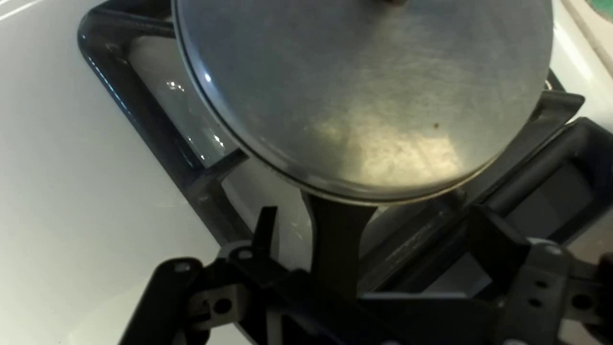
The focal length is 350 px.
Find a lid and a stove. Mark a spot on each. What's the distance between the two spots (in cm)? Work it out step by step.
Lid: at (373, 92), depth ≈ 12.9 cm
Stove: at (554, 158), depth ≈ 25.5 cm
Offset in the image plane ≈ 15.5 cm
Depth offset = 25.5 - 12.9 = 12.6 cm
Distance = sqrt(offset in the image plane^2 + depth offset^2) = sqrt(15.5^2 + 12.6^2) = 20.0 cm
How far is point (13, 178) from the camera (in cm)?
19.0
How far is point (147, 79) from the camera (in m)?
0.210
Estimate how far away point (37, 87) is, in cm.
19.7
